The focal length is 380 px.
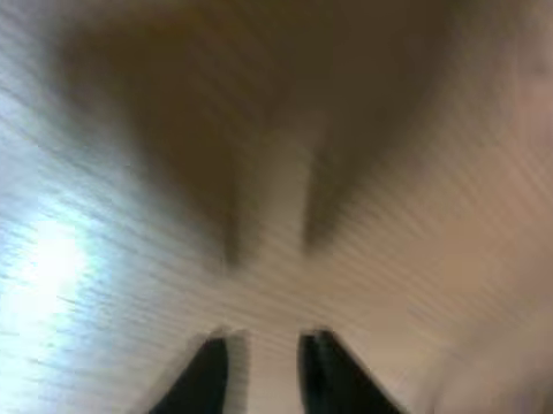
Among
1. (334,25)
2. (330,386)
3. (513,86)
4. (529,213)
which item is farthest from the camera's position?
(529,213)

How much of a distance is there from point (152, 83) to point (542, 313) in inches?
8.47

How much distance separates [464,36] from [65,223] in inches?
4.22

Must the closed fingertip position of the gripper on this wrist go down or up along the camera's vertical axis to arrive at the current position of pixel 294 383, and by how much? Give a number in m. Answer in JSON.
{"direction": "down", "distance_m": 0.039}

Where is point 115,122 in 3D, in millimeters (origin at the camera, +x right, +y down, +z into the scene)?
(-34, -18, 77)

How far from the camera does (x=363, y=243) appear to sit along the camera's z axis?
122mm

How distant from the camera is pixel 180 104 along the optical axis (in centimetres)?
8.0

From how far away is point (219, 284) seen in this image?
0.364 feet

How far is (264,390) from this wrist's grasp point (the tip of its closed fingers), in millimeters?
68

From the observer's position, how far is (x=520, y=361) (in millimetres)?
219

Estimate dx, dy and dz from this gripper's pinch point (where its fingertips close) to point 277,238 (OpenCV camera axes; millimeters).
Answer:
(5, -25, 14)

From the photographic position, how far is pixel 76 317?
0.101 m

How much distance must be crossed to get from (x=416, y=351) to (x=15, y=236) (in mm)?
164

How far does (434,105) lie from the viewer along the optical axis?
0.102 metres

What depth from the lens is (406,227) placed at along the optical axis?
12.4 centimetres

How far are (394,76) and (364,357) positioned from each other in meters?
0.118

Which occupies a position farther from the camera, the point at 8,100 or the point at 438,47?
the point at 438,47

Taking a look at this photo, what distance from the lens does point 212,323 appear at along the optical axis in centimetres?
11.9

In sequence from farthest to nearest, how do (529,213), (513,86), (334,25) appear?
(529,213) → (513,86) → (334,25)

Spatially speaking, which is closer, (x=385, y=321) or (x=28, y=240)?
(x=28, y=240)

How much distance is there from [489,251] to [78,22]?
0.500 ft

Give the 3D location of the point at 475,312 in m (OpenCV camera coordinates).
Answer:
(0.090, 0.048, 0.171)

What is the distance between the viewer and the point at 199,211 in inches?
3.75

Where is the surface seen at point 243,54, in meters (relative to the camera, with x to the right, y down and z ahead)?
(-0.007, -0.032, 0.079)

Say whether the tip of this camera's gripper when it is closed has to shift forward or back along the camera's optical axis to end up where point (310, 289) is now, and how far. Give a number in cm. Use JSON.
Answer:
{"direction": "forward", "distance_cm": 3.1}

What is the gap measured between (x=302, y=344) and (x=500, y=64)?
11.0 cm

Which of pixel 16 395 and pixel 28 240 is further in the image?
pixel 16 395
